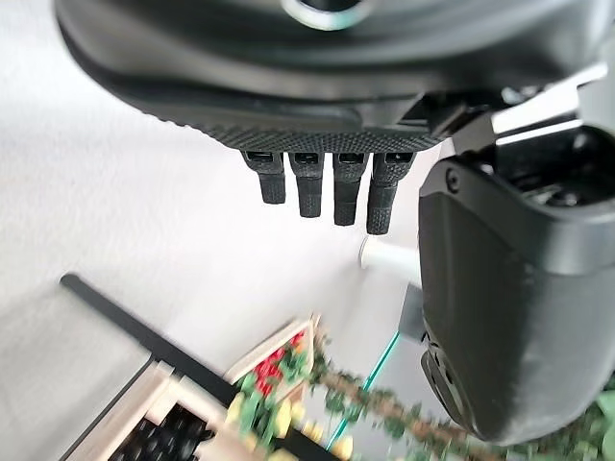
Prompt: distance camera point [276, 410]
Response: Estimated at 33.1 cm.

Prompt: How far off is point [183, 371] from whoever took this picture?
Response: I'd say 38.4 cm.

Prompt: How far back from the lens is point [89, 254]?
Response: 57.8 cm.

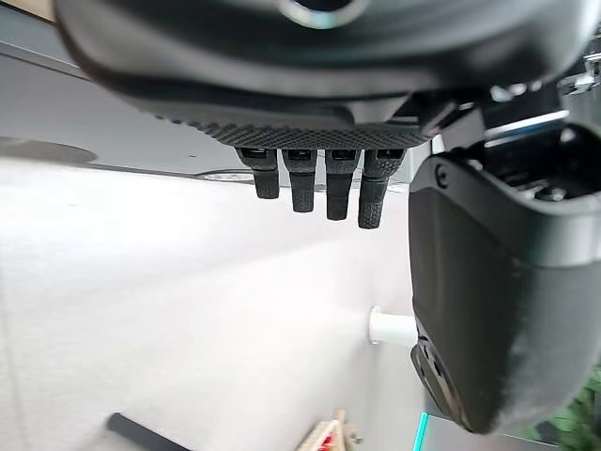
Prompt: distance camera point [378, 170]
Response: Estimated at 13.3 cm.

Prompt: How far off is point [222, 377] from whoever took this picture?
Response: I'd say 81.5 cm.

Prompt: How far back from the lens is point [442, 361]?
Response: 8.4 cm.

